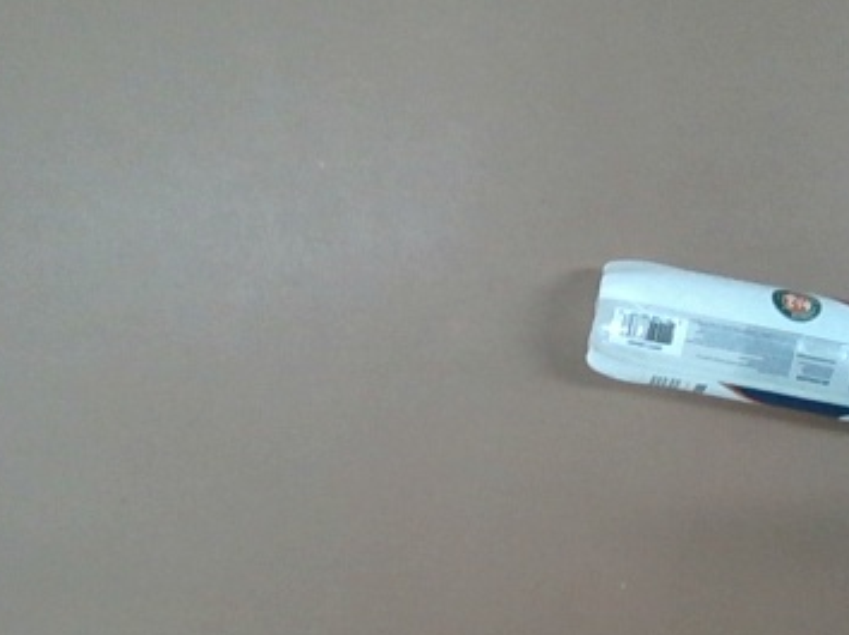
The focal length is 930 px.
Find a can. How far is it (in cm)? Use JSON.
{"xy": [677, 329], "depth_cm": 54.9}
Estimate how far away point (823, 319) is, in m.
0.552
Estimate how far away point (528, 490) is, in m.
0.639
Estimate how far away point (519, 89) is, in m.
0.602
